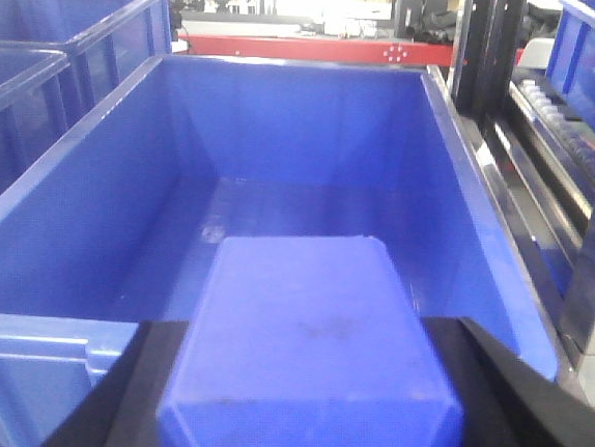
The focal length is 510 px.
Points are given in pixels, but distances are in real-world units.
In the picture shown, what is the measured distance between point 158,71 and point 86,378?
1.407 feet

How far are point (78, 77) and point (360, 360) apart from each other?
0.737 meters

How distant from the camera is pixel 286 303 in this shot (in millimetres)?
86

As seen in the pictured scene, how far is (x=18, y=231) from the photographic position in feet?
1.198

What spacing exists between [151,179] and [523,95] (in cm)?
75.9

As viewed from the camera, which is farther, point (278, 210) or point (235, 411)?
point (278, 210)

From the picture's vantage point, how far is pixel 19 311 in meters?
0.371

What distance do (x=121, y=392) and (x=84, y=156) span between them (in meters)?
0.410

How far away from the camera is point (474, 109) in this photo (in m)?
0.961

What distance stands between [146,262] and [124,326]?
0.304 m

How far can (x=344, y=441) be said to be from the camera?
6.3cm

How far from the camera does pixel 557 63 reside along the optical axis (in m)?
1.011

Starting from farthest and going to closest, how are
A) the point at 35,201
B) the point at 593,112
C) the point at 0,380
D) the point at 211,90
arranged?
1. the point at 593,112
2. the point at 211,90
3. the point at 35,201
4. the point at 0,380

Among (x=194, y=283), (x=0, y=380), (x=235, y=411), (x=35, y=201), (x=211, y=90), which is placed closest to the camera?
(x=235, y=411)

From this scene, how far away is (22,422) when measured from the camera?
330 millimetres

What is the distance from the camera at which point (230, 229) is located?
627mm

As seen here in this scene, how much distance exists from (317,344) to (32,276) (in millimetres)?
368

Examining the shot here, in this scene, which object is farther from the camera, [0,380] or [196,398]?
[0,380]

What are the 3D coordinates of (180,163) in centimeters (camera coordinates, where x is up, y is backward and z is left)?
(8.3, -71.2, 16.1)

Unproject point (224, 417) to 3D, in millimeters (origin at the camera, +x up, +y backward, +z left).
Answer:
(-24, -64, 9)

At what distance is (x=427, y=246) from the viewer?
0.501m

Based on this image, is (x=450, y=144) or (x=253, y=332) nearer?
(x=253, y=332)

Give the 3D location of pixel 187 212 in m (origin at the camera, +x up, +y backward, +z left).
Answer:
(0.015, -0.655, 0.140)
